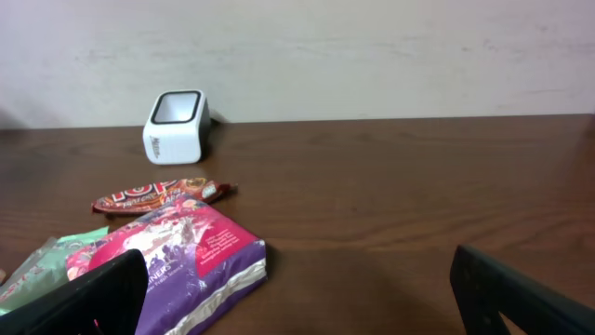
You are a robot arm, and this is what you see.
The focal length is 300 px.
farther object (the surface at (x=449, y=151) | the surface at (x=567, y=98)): The surface at (x=567, y=98)
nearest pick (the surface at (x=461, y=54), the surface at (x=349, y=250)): The surface at (x=349, y=250)
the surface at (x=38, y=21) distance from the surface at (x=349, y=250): 65.5 centimeters
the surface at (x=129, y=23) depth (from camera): 52.7 centimeters
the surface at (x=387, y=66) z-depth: 54.9 centimeters
